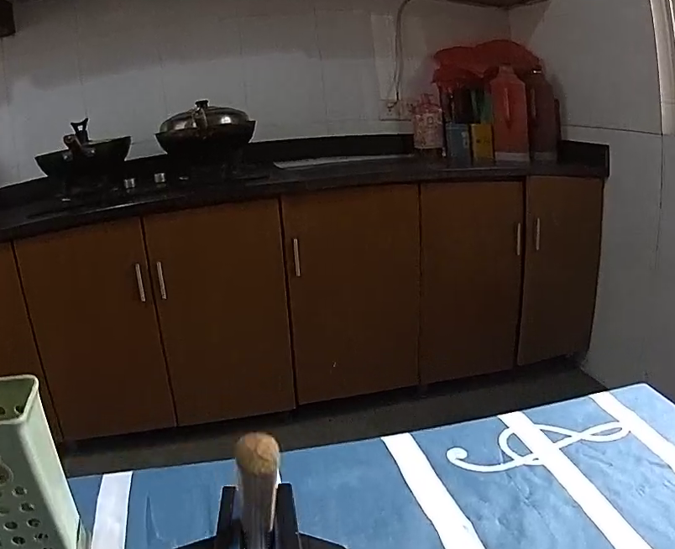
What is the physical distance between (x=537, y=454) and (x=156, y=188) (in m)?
1.308

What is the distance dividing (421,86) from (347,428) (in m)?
1.399

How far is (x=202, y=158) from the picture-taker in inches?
63.15

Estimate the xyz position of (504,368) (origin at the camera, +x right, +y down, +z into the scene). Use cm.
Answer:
(61.9, 31.9, 181.4)

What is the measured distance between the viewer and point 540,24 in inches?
74.70

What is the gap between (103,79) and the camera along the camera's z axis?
5.668 feet

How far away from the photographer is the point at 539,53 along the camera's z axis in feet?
6.403

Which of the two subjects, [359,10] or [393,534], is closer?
[393,534]

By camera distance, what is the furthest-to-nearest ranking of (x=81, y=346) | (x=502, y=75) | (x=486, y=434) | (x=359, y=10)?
(x=359, y=10) > (x=502, y=75) > (x=81, y=346) > (x=486, y=434)

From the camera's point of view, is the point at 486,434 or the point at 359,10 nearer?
the point at 486,434

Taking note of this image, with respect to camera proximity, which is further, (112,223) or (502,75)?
(502,75)

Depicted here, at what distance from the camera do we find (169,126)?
5.083 ft

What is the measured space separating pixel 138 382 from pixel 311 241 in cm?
67.0

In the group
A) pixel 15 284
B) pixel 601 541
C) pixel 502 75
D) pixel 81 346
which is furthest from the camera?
pixel 502 75

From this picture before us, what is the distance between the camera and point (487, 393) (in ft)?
5.854

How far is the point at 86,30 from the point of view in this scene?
5.450 feet

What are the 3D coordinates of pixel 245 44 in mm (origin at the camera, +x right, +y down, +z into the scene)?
(-317, -902, 1848)

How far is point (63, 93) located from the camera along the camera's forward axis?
1.693 meters

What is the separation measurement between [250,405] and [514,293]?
967mm

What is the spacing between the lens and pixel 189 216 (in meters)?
1.383

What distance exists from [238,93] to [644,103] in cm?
145.7

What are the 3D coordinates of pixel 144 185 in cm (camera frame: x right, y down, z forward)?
(-57.7, -28.8, 150.5)

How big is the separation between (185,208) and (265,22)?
3.116 ft
